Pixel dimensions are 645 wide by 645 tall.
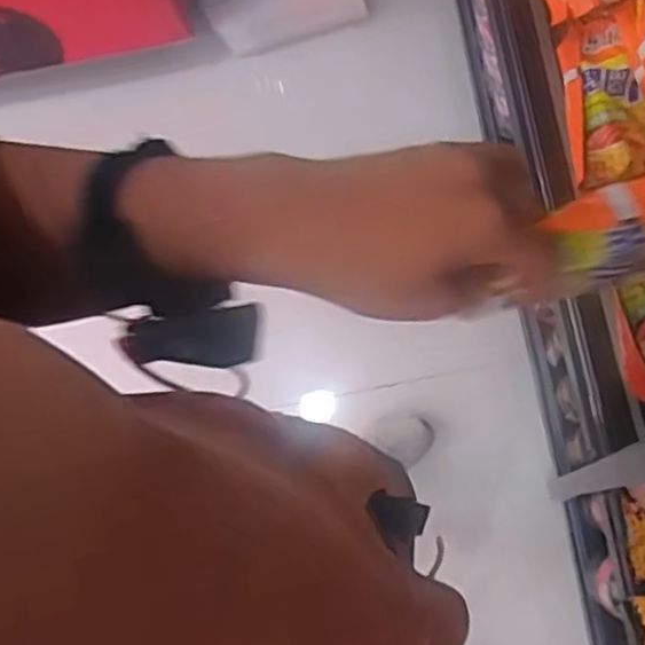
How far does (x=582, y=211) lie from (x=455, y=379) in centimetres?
110.4

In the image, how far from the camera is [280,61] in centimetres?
175.8

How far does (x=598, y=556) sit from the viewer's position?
43.04 inches

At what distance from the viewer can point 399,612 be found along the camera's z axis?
409mm

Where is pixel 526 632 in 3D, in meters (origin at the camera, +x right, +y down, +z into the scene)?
(0.380, 0.575, 1.322)

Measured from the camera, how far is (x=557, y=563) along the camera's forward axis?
1336 millimetres

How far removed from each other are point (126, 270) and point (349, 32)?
1447 millimetres

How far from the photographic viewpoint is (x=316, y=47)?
68.20 inches

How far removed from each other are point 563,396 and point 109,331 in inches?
35.92

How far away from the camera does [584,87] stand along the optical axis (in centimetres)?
55.4

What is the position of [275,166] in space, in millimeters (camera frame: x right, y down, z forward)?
(-17, -67, 337)

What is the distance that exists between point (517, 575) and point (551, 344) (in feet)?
1.57

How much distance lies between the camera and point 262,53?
1750mm

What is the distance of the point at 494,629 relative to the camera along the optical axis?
4.444ft

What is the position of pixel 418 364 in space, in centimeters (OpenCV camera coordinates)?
(19.5, 8.4, 143.7)

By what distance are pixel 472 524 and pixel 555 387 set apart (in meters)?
0.38

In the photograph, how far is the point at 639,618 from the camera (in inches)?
28.51
